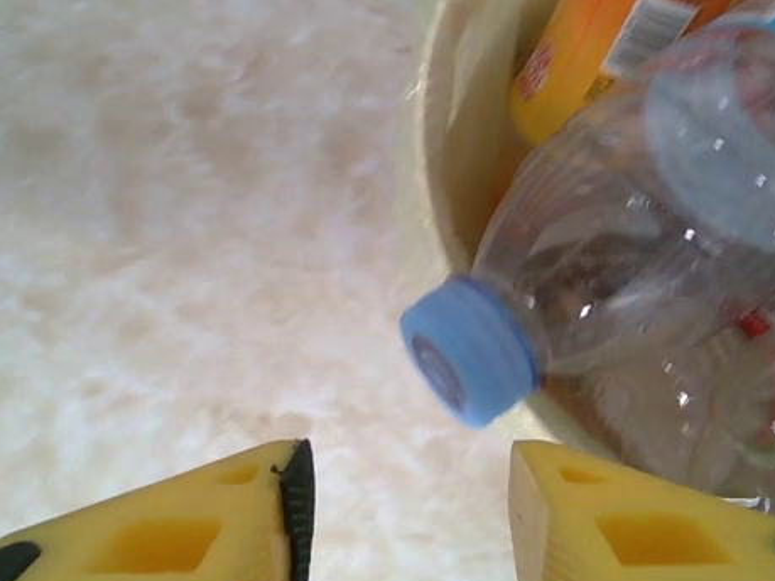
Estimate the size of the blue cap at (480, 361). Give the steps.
Real span ~ 3.1 cm
Opposite edges: (431, 293), (512, 406)
Span in the image = sqrt((512 - 431)**2 + (406 - 293)**2) = 139 px
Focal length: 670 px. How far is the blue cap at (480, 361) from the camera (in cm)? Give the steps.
Depth = focal length * real span / span in the image = 670 * 3.1 / 139 = 14.9 cm
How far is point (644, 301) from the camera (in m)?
0.138
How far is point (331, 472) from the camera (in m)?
0.445
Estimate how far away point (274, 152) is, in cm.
53.3
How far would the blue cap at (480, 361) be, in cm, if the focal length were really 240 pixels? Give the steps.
Depth = focal length * real span / span in the image = 240 * 3.1 / 139 = 5.4 cm
